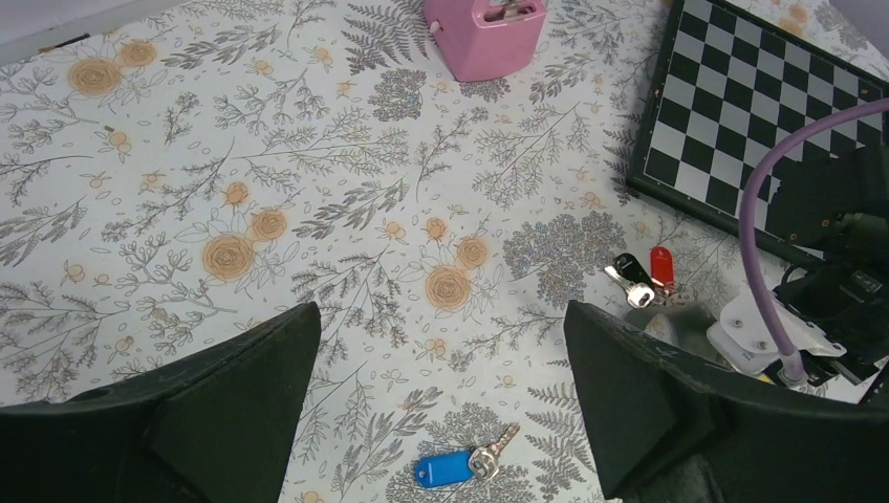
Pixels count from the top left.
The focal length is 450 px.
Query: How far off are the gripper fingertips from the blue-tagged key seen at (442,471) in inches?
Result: 9.5
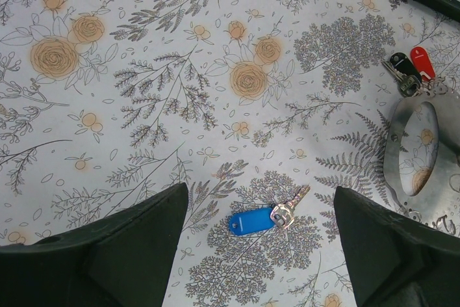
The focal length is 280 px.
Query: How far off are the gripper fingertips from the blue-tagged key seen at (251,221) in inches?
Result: 5.2
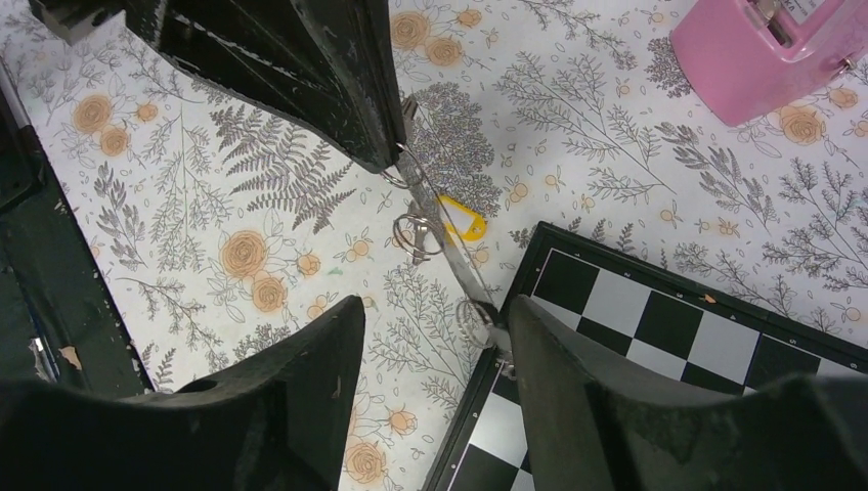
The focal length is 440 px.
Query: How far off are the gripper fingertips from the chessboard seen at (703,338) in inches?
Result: 8.8
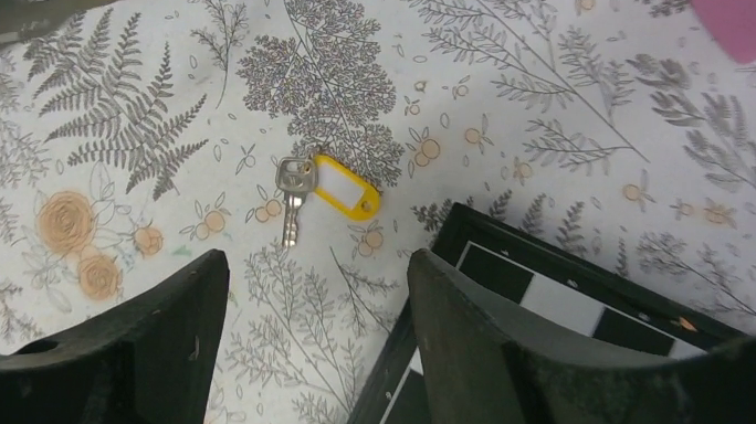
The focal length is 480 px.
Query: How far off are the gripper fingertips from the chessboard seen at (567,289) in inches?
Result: 6.0
